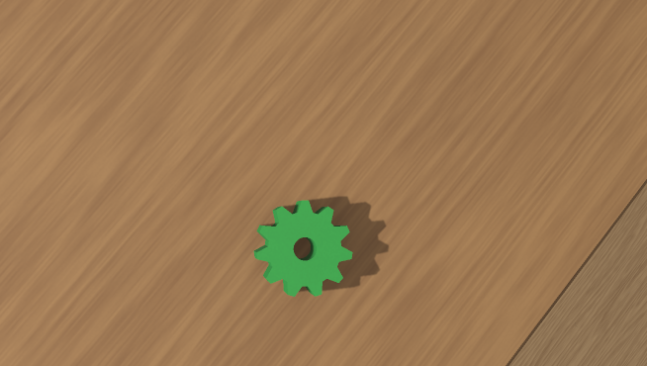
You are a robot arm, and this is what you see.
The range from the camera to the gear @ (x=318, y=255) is 23.7 centimetres.
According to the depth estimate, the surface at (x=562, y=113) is 26.8 centimetres from the camera.
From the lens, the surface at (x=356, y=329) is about 25.1 centimetres away.
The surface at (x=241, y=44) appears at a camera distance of 24.9 centimetres.
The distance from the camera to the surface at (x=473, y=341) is 25.8 centimetres.
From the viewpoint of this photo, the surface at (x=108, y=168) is 24.0 centimetres away.
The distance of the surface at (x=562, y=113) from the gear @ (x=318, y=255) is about 10.8 centimetres.
